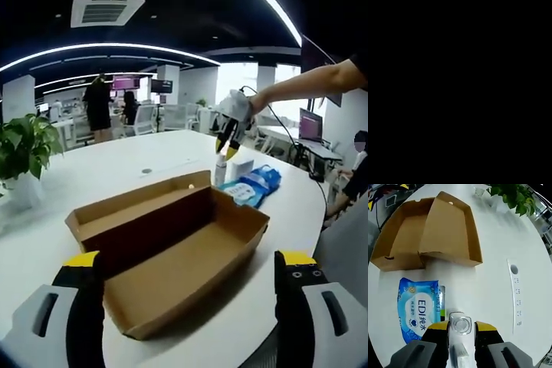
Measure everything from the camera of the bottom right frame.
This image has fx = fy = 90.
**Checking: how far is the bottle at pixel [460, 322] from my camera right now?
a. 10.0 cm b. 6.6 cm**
a

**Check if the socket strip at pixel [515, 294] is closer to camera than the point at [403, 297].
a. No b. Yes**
a

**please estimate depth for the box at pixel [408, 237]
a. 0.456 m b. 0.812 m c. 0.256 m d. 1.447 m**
c

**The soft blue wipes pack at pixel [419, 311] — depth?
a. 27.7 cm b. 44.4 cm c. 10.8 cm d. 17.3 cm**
d

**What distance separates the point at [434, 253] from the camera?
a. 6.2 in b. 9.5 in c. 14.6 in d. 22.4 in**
a

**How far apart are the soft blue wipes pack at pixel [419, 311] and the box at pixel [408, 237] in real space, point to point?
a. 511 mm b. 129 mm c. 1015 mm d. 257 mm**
d

